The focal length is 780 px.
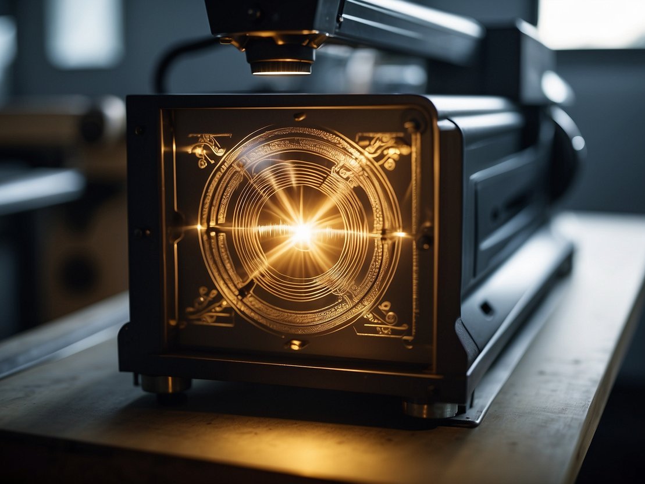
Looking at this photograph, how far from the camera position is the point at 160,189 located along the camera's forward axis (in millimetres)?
682

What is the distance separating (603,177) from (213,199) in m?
2.07

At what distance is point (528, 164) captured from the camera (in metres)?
1.09

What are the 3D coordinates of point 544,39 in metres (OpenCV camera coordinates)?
(0.71, -0.65, 2.51)

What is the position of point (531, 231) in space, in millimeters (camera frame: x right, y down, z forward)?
(316, -15, 1186)

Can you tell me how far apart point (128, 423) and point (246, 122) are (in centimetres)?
27

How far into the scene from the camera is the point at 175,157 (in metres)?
0.69

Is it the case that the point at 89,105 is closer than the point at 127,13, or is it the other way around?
the point at 89,105

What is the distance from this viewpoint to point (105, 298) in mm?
2094

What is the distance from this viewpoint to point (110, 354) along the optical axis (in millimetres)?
870

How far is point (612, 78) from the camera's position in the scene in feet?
8.10

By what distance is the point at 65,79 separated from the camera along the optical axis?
3.56 metres

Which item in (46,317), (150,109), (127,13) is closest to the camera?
(150,109)

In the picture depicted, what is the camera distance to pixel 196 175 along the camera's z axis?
0.68 meters

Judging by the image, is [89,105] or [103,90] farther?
[103,90]

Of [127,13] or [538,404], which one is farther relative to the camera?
[127,13]

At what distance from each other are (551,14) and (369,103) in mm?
2078

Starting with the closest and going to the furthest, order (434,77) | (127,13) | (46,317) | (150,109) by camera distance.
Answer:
(150,109) < (434,77) < (46,317) < (127,13)

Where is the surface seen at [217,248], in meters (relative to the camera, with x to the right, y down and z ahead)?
(-0.09, 0.01, 0.69)

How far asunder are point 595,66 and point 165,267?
213 cm

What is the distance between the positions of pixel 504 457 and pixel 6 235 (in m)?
1.88

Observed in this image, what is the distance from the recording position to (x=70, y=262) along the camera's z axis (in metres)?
2.14

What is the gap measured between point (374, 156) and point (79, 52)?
10.6ft
